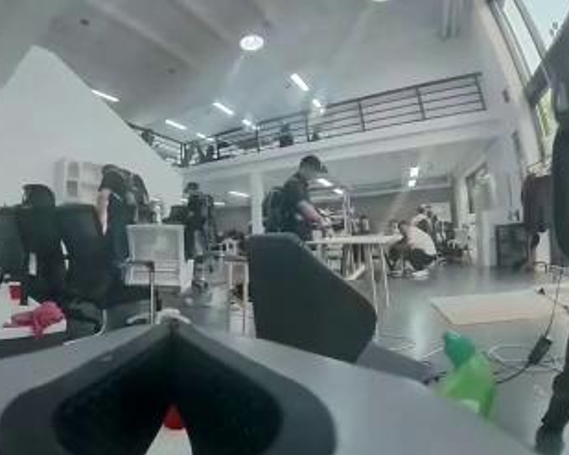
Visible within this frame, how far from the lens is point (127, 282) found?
6.080 feet

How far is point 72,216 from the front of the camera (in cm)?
127.4

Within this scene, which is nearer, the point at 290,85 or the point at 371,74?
the point at 371,74

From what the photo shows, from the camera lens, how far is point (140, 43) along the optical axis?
520.4 cm

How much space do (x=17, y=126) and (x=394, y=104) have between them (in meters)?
6.492

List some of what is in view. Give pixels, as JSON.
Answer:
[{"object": "green bottle", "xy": [474, 374]}, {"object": "red cup", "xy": [172, 420]}]

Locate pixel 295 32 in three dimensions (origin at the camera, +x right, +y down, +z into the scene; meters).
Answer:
(0.534, -4.381, 5.652)

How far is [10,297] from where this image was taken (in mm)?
882

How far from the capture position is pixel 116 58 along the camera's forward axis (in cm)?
531.7

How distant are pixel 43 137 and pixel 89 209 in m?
2.582

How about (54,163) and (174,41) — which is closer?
(54,163)

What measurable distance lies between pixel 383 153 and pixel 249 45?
3407 mm

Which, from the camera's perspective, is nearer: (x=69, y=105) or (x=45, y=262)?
(x=45, y=262)

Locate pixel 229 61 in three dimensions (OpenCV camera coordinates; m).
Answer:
(-1.165, -4.174, 6.218)

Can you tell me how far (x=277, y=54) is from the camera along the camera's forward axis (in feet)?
19.567

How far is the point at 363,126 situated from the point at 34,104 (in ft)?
19.401

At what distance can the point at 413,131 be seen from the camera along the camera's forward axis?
16.746ft

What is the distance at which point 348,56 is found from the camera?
18.341 feet
